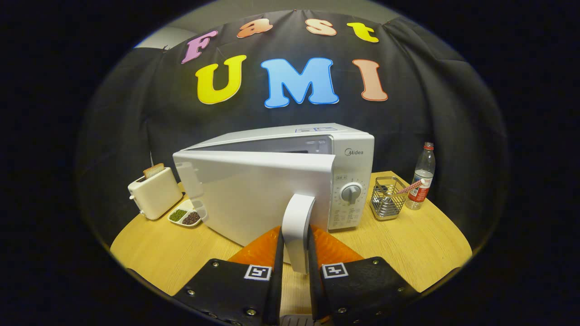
[request] Give me the depth of the microwave at (349, 149). (in inches) Reply in plain English.
[reply] 8.5 inches from the camera.
[request] Does the camera see the spot at pixel (236, 213) at a greater distance than the door at (253, 189)? Answer yes or no.
[reply] Yes
[request] Give me the range from the camera to the spot at pixel (262, 160). (in inches) Reply in plain English.
[reply] I'd estimate 5.4 inches.
[request] How far is the spot at pixel (301, 122) from where the picture was taken (inches)? Reply in plain English.
[reply] 25.3 inches from the camera.
